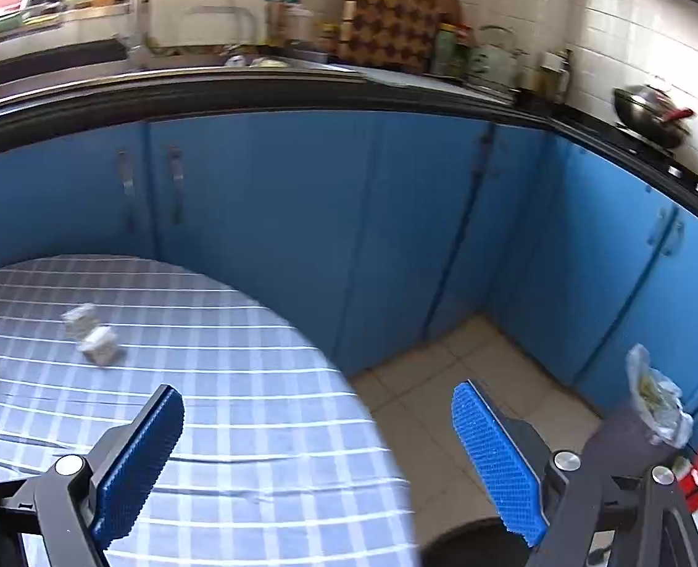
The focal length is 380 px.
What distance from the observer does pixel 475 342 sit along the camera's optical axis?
1313 mm

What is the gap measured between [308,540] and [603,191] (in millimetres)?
1131

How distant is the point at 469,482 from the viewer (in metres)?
0.864

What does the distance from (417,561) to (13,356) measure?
372 millimetres

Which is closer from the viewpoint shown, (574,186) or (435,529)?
(435,529)

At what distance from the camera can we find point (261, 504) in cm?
21.1

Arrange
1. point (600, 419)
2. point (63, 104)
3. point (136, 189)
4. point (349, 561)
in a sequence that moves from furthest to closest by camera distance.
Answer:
point (600, 419) → point (136, 189) → point (63, 104) → point (349, 561)

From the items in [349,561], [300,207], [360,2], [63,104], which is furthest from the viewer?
[360,2]

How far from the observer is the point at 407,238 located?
831 millimetres

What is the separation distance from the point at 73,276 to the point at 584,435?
4.580 ft

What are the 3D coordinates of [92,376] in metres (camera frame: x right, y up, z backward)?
(-0.210, -0.078, -0.254)

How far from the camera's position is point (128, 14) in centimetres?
61.1

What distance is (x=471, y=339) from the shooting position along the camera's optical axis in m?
1.321

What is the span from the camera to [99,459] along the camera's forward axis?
6.5 centimetres

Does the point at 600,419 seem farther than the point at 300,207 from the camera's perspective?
Yes

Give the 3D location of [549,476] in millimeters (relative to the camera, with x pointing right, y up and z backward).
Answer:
(45, -42, -67)

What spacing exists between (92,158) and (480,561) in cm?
65.5

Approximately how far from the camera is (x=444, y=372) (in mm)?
1167

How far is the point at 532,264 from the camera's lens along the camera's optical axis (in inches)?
46.45

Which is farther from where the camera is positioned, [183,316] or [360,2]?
[360,2]

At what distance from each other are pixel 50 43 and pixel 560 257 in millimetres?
1536

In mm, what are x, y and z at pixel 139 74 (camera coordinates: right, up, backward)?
(-271, 279, -390)

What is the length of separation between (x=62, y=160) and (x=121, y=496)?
42.6cm
